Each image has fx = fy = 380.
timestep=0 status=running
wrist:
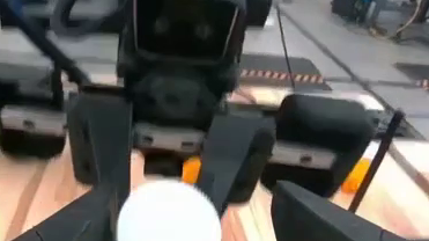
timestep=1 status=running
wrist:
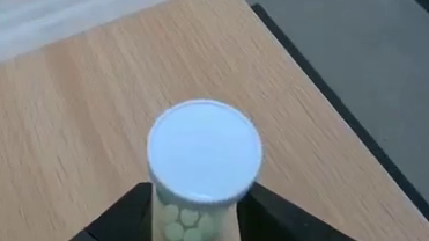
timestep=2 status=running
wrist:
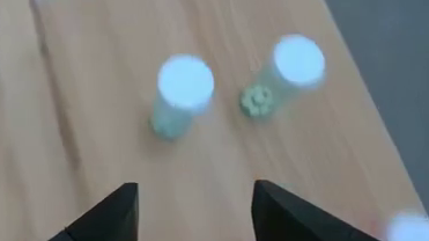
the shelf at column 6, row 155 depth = 0.330 meters
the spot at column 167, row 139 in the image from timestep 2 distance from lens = 0.223 meters
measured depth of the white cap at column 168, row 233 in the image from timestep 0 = 0.092 meters
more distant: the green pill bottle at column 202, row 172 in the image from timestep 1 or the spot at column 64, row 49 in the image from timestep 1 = the spot at column 64, row 49 in the image from timestep 1
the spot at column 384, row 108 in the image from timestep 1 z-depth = 1.320 meters
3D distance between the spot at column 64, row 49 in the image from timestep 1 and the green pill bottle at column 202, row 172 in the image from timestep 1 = 0.117 meters
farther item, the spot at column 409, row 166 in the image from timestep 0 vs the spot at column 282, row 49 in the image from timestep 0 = the spot at column 282, row 49 in the image from timestep 0
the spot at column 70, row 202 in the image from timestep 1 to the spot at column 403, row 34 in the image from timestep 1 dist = 1.598 meters
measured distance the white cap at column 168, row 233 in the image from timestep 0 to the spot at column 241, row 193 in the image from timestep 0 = 0.093 meters
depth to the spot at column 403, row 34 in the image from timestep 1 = 1.505 meters
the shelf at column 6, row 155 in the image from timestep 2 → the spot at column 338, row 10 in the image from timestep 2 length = 1.377 meters
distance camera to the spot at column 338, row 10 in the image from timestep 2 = 1.466 meters
